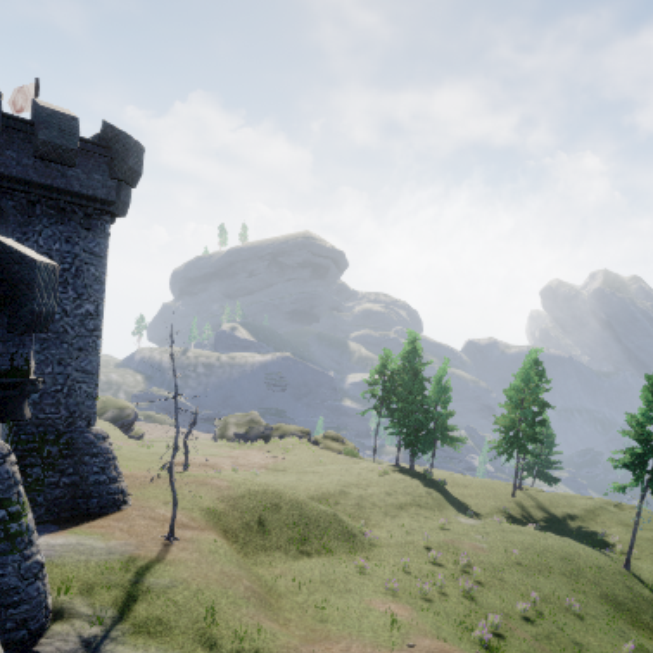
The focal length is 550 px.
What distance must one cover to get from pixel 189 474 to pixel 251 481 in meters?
3.63

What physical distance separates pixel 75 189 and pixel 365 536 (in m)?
20.8

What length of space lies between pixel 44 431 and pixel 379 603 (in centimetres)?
1522

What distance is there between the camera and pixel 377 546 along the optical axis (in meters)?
27.3

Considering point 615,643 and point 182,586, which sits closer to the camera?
point 182,586

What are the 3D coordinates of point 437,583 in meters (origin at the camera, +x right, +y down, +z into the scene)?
(4.87, 11.23, 22.50)

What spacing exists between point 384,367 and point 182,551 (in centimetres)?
3909

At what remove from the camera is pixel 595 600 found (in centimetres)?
2546

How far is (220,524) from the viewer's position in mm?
24678

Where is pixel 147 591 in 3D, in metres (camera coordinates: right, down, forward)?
(-5.50, 8.34, 16.83)

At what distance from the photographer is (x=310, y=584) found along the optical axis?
21.2 metres

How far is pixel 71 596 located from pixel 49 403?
963cm

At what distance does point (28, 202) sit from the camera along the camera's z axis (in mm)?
22791

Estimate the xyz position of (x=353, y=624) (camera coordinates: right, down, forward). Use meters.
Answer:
(0.92, 10.11, 17.53)

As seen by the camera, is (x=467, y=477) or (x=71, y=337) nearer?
(x=71, y=337)

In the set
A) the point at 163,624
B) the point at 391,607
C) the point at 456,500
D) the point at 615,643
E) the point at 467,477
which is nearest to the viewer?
the point at 163,624

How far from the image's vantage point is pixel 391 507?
34.5 m

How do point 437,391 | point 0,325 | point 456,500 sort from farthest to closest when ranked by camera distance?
point 437,391
point 456,500
point 0,325

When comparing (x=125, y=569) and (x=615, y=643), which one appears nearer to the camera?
(x=125, y=569)

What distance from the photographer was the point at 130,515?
22.9 metres

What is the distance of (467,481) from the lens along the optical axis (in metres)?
52.1

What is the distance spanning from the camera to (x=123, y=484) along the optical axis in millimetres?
24316

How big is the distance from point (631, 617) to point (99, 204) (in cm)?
3122
